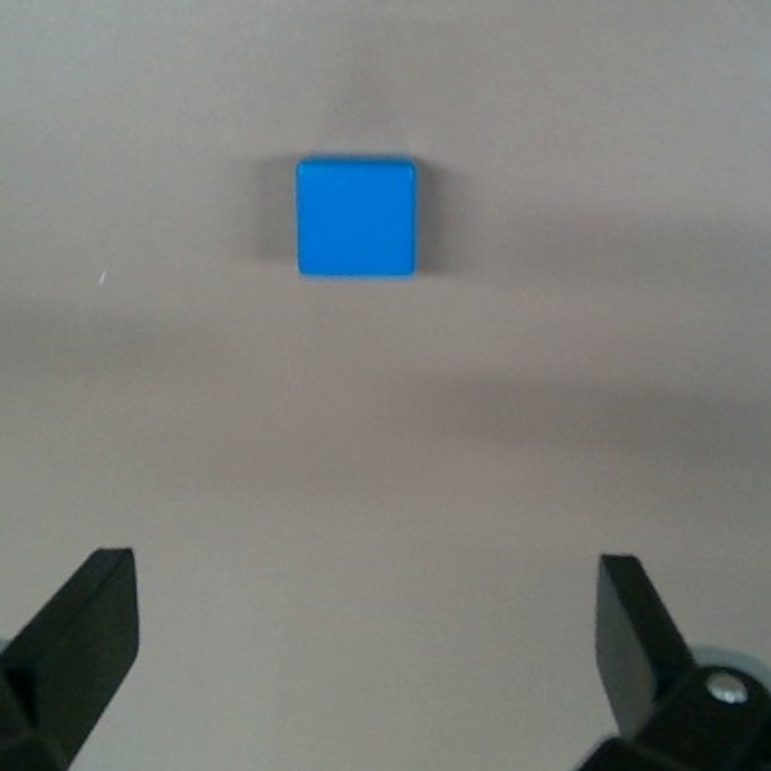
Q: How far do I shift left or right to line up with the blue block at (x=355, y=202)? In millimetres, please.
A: 18 millimetres to the left
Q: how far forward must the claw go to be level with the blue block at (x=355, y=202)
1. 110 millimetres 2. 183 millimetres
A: 2
